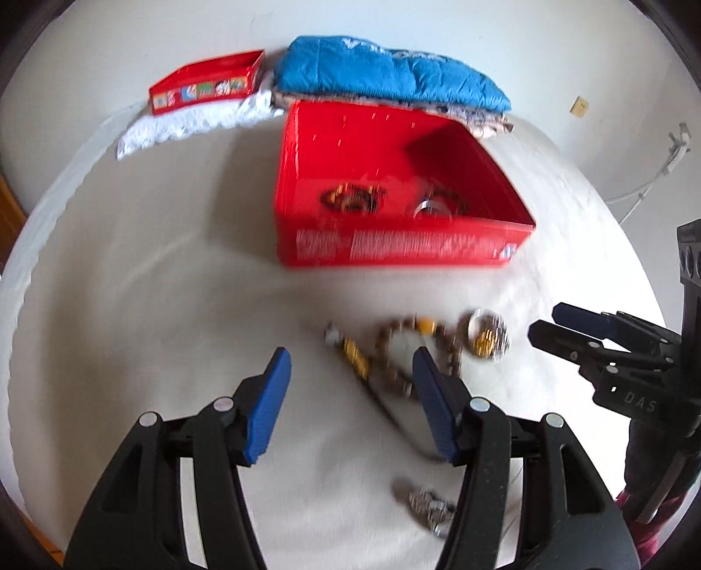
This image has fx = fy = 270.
depth check: the spot at pixel (415, 433) vs the small red tin near (206, 83), which is farther Answer: the small red tin near (206, 83)
Looking at this photo, is the spot at pixel (385, 237) or the spot at pixel (392, 177) farther from where the picture was taken? Answer: the spot at pixel (392, 177)
Not the pixel distance, the real one: how far is the small red tin near (206, 83) from the spot at pixel (415, 433)? No need to be exact. Answer: about 24 inches
What depth would a depth sensor at the camera report for the spot at pixel (401, 373)? No need to be exact. Answer: about 8 inches
what depth is the spot at pixel (382, 512) at
No need to be exact. Answer: about 6 inches
Distance of the spot at pixel (299, 342) from the lens? No need to be exact. Answer: about 8 inches
how far away is the spot at pixel (430, 488) from the camera in this shot
No need to be exact. Answer: about 6 inches
